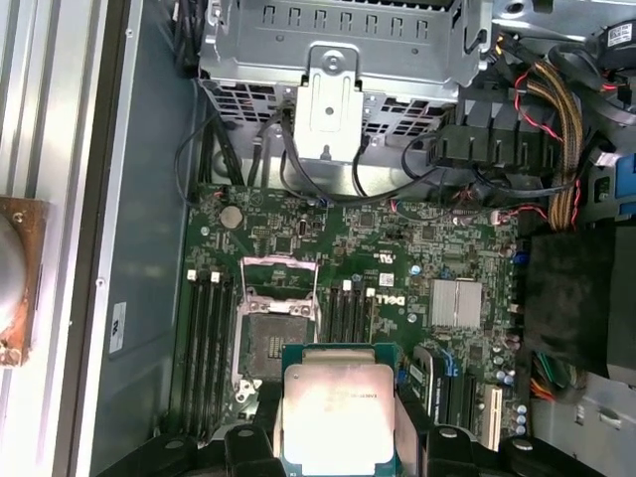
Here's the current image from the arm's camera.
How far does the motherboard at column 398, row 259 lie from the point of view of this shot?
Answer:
14.3 in.
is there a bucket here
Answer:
No.
